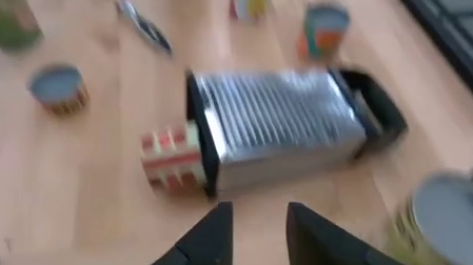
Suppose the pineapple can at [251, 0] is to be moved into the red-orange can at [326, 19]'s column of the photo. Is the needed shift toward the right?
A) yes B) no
A
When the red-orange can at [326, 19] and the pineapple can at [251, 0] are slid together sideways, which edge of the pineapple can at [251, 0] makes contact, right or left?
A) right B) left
A
